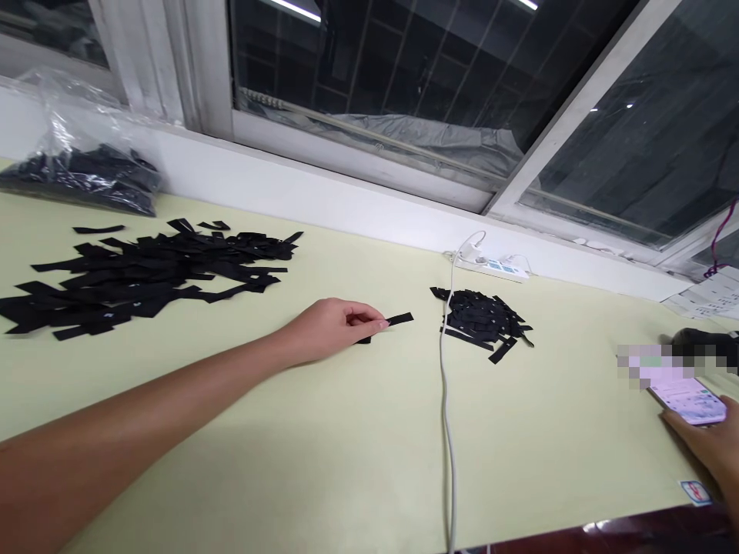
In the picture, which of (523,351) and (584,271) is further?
(584,271)

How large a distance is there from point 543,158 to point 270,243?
2.094 feet

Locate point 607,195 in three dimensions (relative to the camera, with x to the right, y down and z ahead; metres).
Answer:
(1.276, -0.580, 1.083)

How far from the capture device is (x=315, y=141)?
1.927 ft

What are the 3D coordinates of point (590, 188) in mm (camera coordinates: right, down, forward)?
(1248, -670, 1163)

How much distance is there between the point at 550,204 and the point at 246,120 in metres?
0.988

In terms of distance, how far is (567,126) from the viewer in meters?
0.437

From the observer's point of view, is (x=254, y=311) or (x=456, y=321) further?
(x=456, y=321)

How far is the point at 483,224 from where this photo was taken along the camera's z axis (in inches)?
24.26

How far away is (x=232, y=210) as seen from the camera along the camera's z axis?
597 millimetres

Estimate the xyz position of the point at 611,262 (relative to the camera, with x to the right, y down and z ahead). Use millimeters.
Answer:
(848, -64, 708)

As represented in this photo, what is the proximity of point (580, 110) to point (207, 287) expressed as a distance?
2.578ft

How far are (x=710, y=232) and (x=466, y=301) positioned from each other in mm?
990

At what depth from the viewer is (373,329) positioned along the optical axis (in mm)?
307

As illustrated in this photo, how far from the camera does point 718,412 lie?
0.936 ft

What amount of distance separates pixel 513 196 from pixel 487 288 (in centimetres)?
33.6

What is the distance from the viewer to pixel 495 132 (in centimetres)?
66.9

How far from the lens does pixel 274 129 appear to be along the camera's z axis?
0.580 metres

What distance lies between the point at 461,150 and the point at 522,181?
285 millimetres

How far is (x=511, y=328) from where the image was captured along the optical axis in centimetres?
42.3

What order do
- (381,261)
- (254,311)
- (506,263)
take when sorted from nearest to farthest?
(254,311)
(381,261)
(506,263)

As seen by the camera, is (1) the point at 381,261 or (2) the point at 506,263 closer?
(1) the point at 381,261

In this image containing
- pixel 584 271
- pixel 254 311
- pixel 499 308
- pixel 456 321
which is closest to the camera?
pixel 254 311
